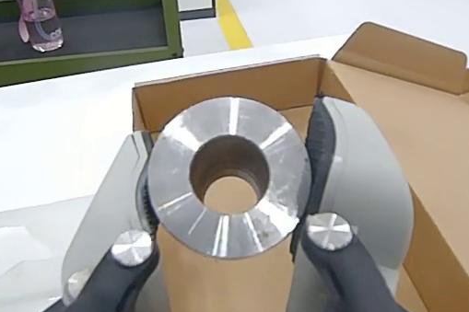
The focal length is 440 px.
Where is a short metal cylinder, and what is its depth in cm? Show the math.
Pixel: (239, 137)
Edge pixels: (147, 177), (310, 177)
Apparent span = 310 − 147 = 163 px
Real span ≈ 4.0 cm
Depth = focal length × real span ÷ apparent span = 440 × 4.0 ÷ 163 = 10.8 cm
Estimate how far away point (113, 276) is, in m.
0.083
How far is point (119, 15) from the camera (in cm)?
114.9
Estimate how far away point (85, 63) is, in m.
0.891
